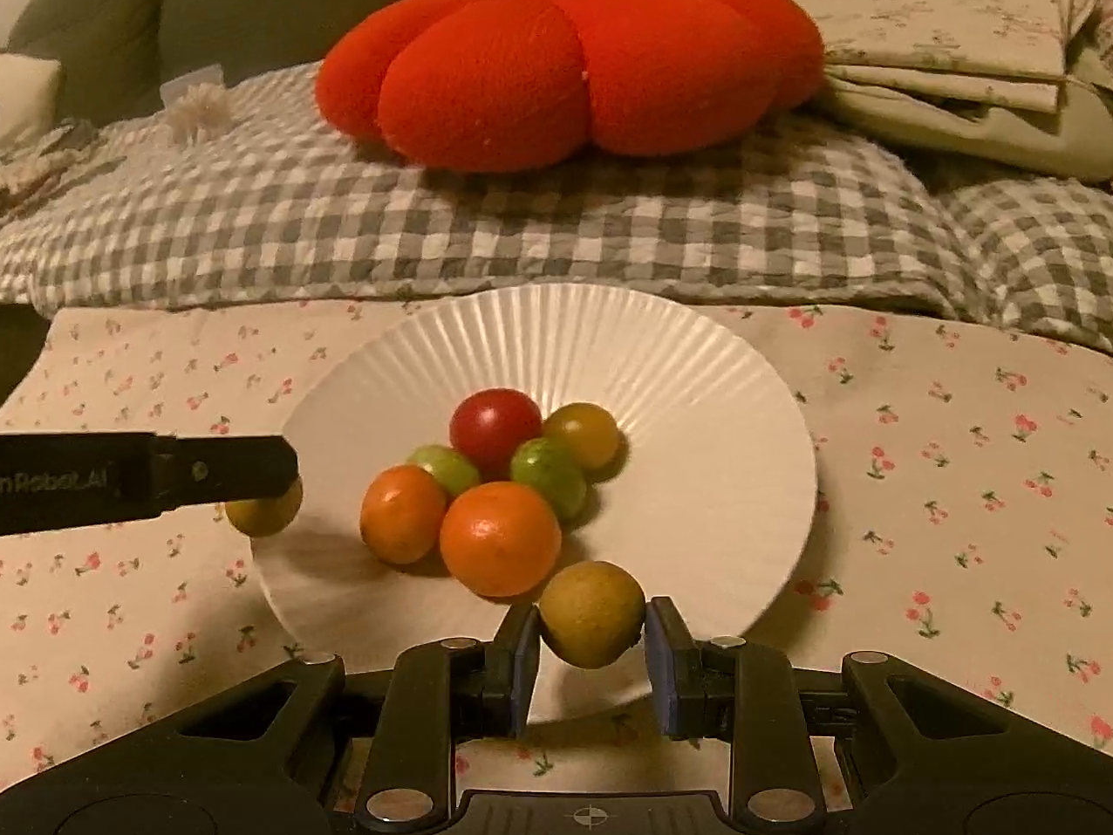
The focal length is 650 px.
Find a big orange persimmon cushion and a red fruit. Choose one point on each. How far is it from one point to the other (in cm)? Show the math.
Big orange persimmon cushion: at (566, 65), depth ≈ 30.8 cm
Red fruit: at (496, 427), depth ≈ 25.7 cm
Difference in the image plane ≈ 20.2 cm
Depth difference = 30.8 - 25.7 = 5.1 cm
Distance = sqrt(difference in the image plane^2 + depth difference^2) = sqrt(20.2^2 + 5.1^2) = 20.8 cm
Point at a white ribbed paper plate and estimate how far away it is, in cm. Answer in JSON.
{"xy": [679, 379], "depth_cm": 27.7}
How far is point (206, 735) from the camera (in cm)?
6.6
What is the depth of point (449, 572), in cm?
23.4
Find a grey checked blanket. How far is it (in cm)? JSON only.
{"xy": [505, 231], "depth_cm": 36.3}
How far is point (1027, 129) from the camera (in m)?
0.362
